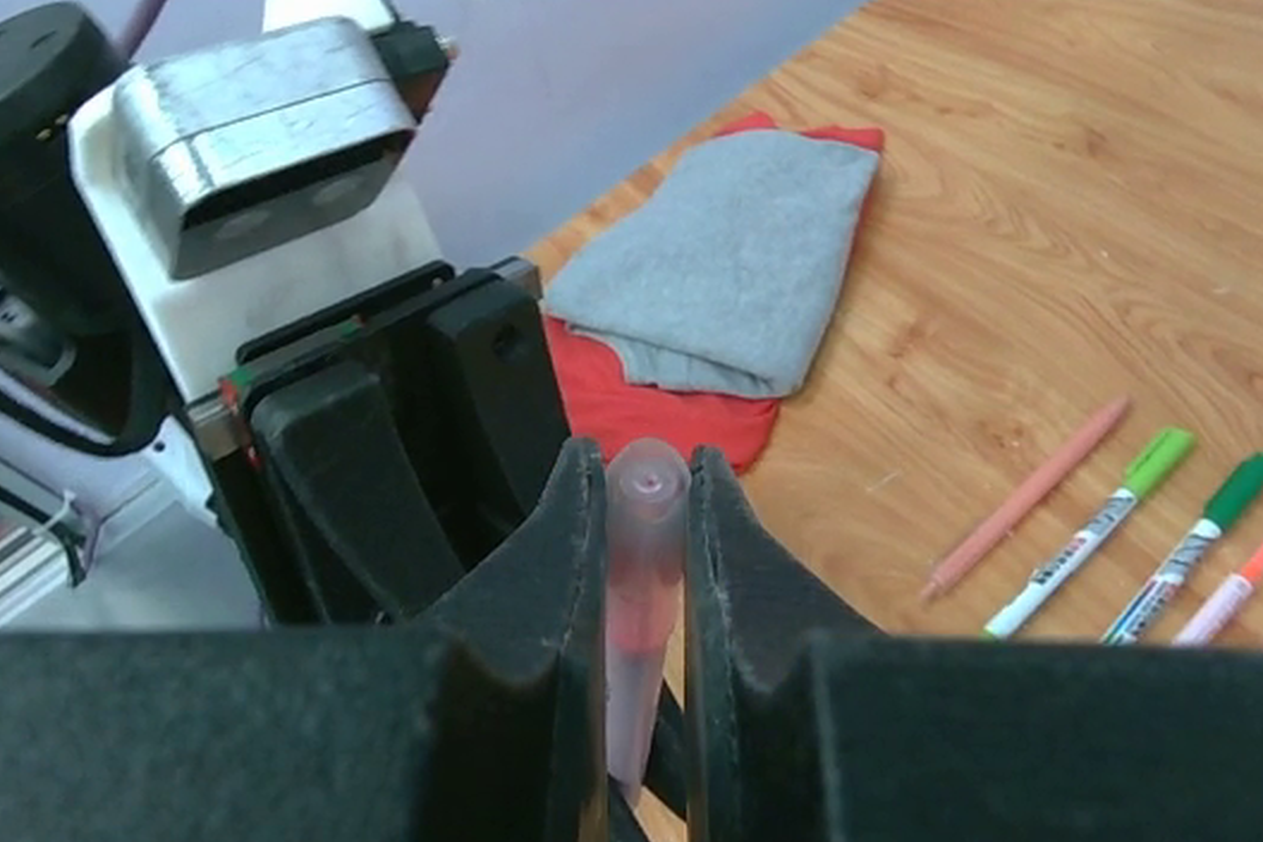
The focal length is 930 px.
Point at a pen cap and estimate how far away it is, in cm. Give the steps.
Position in the image: (1170, 448)
Endpoints: (1129, 488), (1187, 431)
Size in pixels = √((1187 − 1129)² + (488 − 431)²) = 81 px
Real size ≈ 3.9 cm
Depth = focal length × real size / size in pixels = 930 × 3.9 / 81 = 44.8 cm
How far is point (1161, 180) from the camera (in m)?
0.541
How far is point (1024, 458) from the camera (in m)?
0.464
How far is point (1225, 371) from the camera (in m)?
0.448
